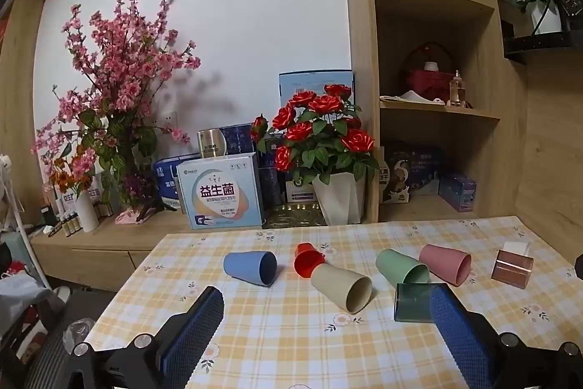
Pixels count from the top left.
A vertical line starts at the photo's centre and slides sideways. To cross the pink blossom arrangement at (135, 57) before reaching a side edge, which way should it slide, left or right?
left
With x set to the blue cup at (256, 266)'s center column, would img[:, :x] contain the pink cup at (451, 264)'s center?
no
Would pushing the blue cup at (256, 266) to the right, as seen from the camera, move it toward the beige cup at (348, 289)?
yes
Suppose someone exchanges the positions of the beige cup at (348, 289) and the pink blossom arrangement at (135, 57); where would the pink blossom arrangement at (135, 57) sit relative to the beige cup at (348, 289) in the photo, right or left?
right
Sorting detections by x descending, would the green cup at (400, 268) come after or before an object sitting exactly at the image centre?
before
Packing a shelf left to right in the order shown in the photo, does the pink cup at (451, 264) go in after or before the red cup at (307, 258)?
after
